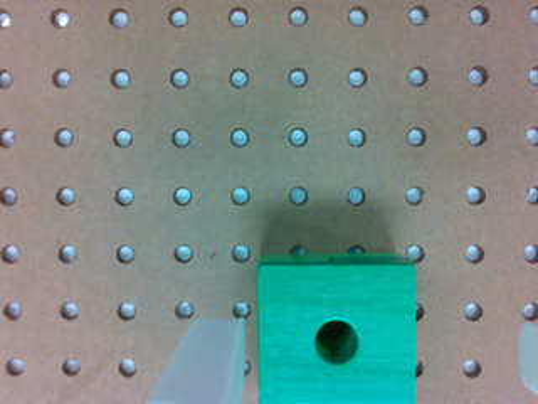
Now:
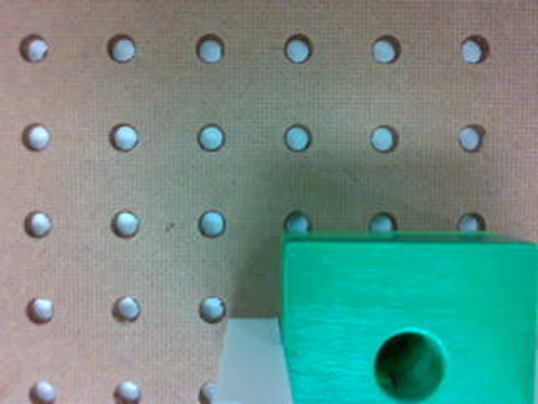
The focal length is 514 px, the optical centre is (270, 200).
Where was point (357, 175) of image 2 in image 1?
[338, 221]
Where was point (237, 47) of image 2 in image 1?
[258, 136]
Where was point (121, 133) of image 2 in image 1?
[180, 193]
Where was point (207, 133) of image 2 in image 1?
[237, 192]
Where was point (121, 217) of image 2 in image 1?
[180, 249]
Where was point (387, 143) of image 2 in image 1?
[358, 198]
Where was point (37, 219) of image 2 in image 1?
[125, 250]
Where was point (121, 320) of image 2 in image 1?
[181, 317]
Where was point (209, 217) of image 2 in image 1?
[239, 249]
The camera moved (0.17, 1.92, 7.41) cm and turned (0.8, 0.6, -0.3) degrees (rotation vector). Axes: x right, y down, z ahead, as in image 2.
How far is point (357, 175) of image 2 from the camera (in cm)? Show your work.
Match in image 1: (338, 221)
Lens distortion: small
Without the rotation = (338, 221) rotated by (-0.8, -0.6, 0.3) degrees = (332, 229)
Parallax in y = 229 - 175 = 54 px
Pixels from centre = 229 - 200 = 29 px
Depth = (focal length * move down - pixels from centre * move ahead) / parallax = (514 * 1.92 - 29 * 7.41) / 54 = (986.88 - 214.89) / 54 = 771.99 / 54 = 14.3 cm
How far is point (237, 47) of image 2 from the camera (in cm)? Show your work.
Match in image 1: (258, 136)
Lens distortion: small
Without the rotation = (258, 136) rotated by (-0.8, -0.6, 0.3) degrees = (253, 143)
Parallax in y = 143 - 47 = 96 px
Pixels from centre = 143 - 200 = -57 px
Depth = (focal length * move down - pixels from centre * move ahead) / parallax = (514 * 1.92 - (-57) * 7.41) / 96 = (986.88 - (-422.37)) / 96 = 1409.25 / 96 = 14.7 cm
